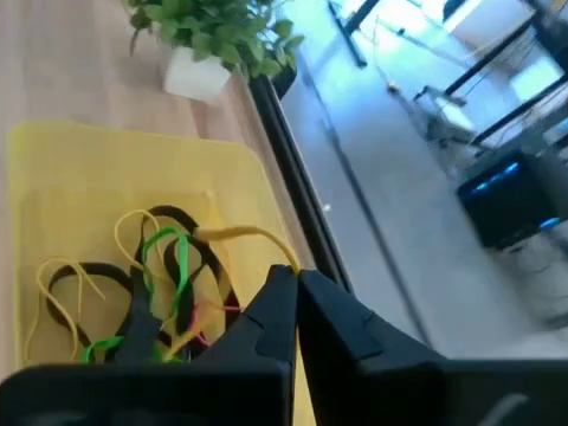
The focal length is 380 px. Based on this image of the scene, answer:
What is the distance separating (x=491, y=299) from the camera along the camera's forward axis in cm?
222.8

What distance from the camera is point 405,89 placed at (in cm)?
313.9

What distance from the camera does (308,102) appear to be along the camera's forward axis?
2284 millimetres

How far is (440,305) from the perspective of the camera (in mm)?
1947

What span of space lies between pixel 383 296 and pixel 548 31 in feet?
6.89

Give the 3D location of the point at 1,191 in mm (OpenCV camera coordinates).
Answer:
(-201, -16, 262)

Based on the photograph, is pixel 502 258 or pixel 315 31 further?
pixel 315 31

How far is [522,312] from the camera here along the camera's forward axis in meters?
2.33

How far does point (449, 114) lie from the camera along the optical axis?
9.478 feet

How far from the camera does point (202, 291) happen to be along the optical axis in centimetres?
30.1

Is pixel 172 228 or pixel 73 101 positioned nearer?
pixel 172 228

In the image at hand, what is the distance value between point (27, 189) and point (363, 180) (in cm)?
200.4

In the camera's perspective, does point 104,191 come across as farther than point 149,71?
No

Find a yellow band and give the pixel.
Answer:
(247,231)

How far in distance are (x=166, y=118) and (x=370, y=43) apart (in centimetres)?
333.4

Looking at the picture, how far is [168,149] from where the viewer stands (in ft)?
0.97

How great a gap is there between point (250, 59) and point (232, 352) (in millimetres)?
330

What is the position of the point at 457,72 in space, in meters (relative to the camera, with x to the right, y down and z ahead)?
(1.724, -1.398, 3.878)
